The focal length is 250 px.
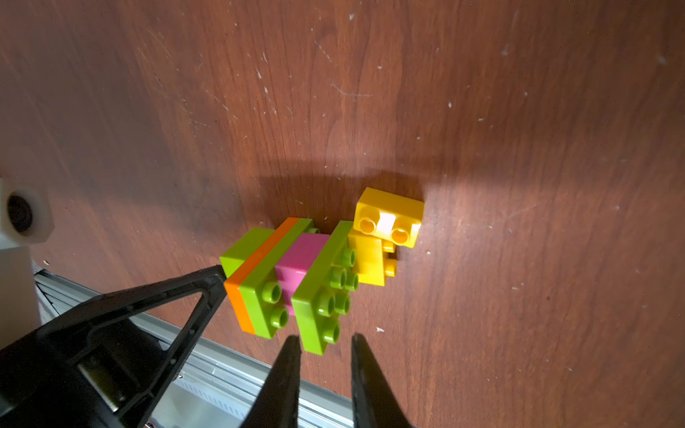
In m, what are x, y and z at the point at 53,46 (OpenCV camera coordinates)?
(-0.227, -0.123, 0.177)

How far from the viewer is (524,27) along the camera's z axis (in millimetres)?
92

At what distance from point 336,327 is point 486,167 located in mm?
97

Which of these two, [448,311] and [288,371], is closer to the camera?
[288,371]

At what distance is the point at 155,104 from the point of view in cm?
16.6

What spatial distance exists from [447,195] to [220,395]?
16.65 inches

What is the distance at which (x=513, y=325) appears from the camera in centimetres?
14.7

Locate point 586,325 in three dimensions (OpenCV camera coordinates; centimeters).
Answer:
(12.2, 5.2, 13.3)

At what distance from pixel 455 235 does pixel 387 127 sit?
0.06 metres

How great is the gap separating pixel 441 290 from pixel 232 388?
1.124ft

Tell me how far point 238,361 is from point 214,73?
31.5 cm

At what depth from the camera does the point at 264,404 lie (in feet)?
0.21

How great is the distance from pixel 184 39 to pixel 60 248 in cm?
44.5

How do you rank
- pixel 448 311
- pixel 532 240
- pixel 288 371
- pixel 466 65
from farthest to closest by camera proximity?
pixel 448 311
pixel 532 240
pixel 466 65
pixel 288 371

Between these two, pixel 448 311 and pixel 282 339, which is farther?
pixel 282 339

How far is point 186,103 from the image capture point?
15.7 centimetres

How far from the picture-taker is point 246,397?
0.34 meters

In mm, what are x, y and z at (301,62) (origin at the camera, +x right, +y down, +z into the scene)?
(-21, -71, 122)

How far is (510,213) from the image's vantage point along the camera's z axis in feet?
0.40

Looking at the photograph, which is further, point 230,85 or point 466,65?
point 230,85

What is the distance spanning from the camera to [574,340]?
139 millimetres

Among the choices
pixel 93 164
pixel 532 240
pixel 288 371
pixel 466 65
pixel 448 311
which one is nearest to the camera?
pixel 288 371

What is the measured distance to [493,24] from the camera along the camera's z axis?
0.308 ft
